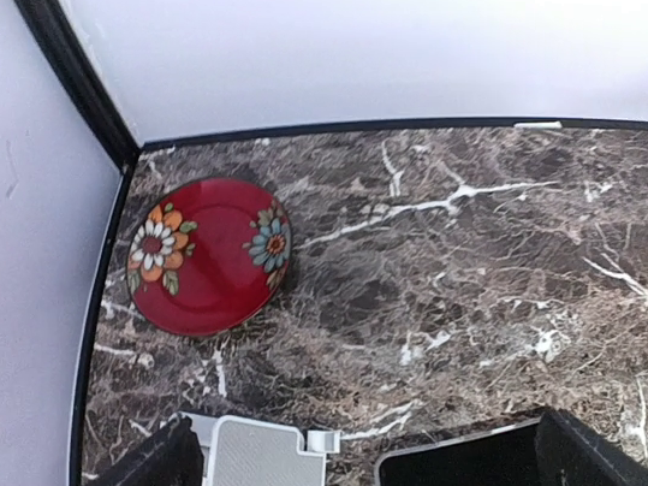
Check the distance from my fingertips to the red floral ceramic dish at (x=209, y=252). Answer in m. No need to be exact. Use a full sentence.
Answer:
The red floral ceramic dish sits 0.30 metres from the gripper's fingertips.
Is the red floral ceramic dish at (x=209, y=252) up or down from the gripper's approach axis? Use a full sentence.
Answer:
To aim directly at the red floral ceramic dish at (x=209, y=252), the end effector must shift, in its own frame, down.
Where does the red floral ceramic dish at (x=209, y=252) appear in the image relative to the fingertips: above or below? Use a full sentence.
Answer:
In the image, the red floral ceramic dish at (x=209, y=252) is above the fingertips.
